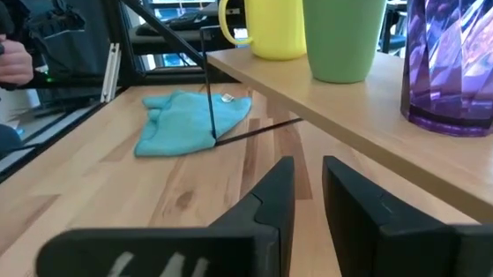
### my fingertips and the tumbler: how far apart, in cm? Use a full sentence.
The straight-line distance between the gripper tips and the tumbler is 11.1 cm.

